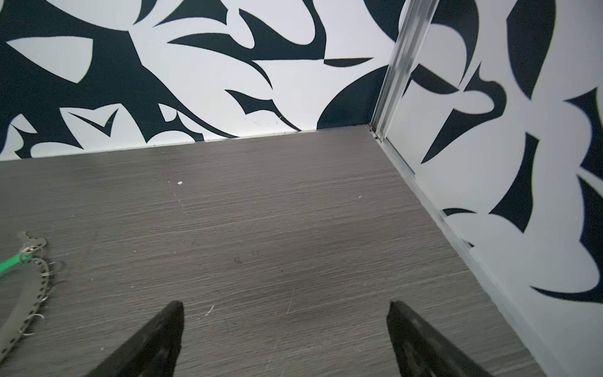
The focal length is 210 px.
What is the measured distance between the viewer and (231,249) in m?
0.289

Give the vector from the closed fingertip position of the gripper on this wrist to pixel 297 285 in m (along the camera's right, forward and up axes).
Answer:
(0.013, 0.166, -0.058)

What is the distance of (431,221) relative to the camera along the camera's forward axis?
0.324m

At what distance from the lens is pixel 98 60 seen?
0.352 meters

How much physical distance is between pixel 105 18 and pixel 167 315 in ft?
1.441

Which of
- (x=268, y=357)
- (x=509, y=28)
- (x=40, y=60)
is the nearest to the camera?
(x=268, y=357)

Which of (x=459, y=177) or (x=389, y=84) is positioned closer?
(x=459, y=177)

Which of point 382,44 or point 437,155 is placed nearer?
point 437,155

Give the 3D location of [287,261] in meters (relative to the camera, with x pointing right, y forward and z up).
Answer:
(0.000, 0.280, -0.088)

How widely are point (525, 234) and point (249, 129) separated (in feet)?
1.593

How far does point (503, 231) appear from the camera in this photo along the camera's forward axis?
11.57 inches

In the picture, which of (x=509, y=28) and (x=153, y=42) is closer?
(x=509, y=28)

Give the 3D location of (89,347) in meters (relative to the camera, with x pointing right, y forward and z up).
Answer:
(-0.204, 0.216, -0.151)

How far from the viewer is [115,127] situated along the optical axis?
0.428 meters

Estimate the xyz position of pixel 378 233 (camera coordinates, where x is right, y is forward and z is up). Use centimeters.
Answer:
(13.4, 31.0, -5.9)

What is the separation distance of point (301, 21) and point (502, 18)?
277 millimetres

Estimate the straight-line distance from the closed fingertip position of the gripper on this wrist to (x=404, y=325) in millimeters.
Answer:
49

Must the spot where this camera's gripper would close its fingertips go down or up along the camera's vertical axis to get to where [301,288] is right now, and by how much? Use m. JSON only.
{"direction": "down", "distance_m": 0.061}

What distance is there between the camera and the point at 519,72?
25.8 centimetres

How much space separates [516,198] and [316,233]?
26.4 centimetres

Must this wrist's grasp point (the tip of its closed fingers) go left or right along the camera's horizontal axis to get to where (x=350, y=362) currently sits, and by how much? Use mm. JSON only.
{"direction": "right", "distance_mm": 64}

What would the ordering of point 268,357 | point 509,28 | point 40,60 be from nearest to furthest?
point 268,357 < point 509,28 < point 40,60

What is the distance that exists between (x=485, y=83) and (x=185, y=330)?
0.484 meters

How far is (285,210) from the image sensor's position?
0.335m

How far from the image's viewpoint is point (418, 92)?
1.359 ft

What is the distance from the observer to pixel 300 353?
216 mm

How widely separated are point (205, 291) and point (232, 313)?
4.3cm
